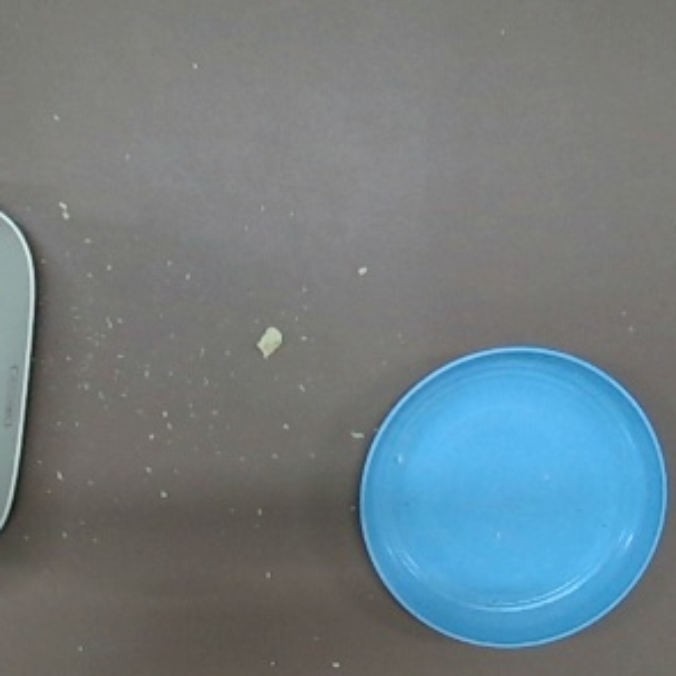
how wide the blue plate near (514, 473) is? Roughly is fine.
198 millimeters
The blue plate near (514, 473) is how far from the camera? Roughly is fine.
589 millimeters
